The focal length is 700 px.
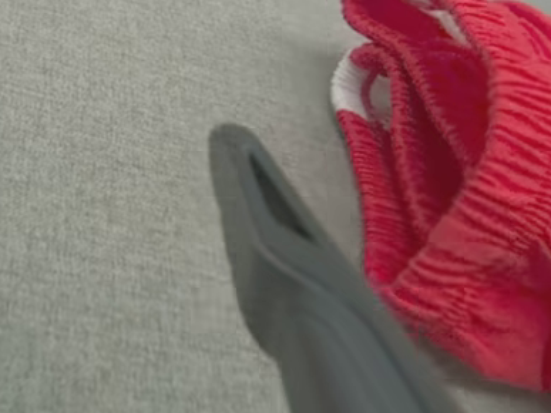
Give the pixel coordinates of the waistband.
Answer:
(480, 174)

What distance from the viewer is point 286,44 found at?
253 mm

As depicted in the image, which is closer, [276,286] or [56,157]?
[276,286]

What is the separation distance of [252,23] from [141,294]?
0.425 ft

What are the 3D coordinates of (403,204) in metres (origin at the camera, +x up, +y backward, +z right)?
(0.001, -0.207, 0.034)

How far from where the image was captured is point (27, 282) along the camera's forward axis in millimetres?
144

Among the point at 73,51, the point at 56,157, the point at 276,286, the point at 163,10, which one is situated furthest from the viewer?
the point at 163,10

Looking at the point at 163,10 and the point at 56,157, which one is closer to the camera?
the point at 56,157

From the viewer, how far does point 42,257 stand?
149 millimetres

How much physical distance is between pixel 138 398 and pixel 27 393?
0.074 ft

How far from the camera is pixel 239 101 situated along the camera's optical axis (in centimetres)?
21.7

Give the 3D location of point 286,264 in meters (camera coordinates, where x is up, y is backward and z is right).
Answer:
(-0.006, -0.083, 0.001)

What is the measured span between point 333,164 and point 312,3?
0.095m

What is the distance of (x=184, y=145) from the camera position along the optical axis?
0.193 meters

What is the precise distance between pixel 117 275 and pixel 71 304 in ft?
0.045

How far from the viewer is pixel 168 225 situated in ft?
0.568

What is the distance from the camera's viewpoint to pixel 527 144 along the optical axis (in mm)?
165

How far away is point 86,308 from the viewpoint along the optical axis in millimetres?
148
